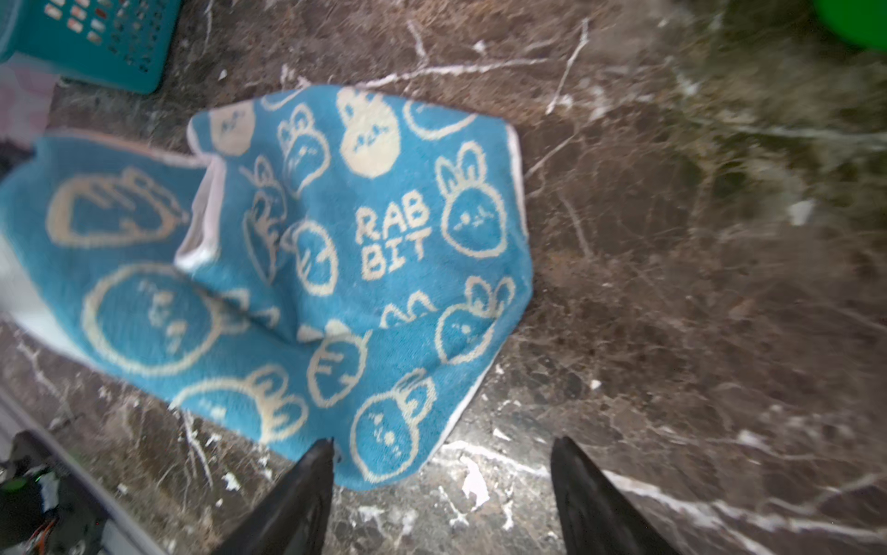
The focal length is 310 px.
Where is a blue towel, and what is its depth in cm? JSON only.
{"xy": [294, 278], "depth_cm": 20.8}
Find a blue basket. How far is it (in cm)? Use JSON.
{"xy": [100, 41], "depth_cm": 28.5}
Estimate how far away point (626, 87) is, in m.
0.174
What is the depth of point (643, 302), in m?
0.163
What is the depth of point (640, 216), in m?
0.166
